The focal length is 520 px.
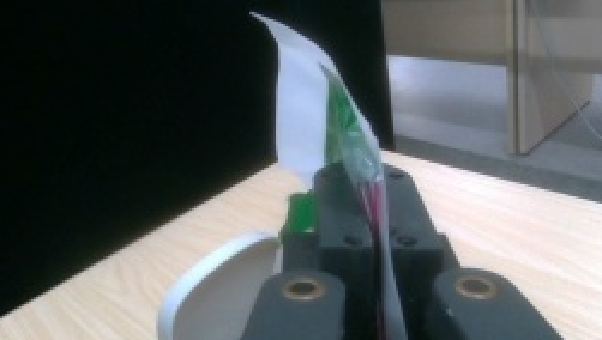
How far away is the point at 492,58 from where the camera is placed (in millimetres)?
1873

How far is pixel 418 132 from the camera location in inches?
92.26

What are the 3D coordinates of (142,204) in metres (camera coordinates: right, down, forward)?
(-0.390, 0.086, 1.294)

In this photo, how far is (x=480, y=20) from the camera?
1.829m

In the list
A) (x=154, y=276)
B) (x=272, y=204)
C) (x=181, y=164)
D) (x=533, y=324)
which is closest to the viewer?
(x=533, y=324)

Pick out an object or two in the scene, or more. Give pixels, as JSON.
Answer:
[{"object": "thin film", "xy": [329, 137]}]

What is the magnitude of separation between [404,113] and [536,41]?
0.875 meters

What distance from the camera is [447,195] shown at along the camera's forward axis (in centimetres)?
56.0

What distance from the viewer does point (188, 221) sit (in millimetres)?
619

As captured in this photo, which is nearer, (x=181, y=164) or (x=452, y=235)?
(x=452, y=235)

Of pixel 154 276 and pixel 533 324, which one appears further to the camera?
pixel 154 276

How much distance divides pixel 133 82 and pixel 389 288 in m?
1.240

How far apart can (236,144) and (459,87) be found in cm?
165.4

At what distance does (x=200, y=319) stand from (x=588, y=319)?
30.4 cm

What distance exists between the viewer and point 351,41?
151.1 cm

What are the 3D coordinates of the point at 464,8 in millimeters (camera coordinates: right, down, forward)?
(585, -581, 1855)

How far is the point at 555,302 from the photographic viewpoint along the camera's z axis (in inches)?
15.62

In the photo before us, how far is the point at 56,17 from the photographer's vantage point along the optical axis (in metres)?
1.116
